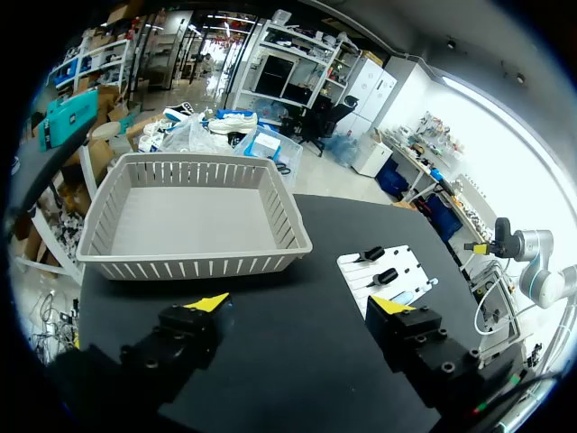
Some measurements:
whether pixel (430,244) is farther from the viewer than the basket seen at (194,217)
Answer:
yep
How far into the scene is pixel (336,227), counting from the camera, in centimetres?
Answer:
45.8
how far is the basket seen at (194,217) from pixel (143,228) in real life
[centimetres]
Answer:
10.3
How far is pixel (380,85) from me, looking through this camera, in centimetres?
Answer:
251.1
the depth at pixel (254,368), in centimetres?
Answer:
19.2
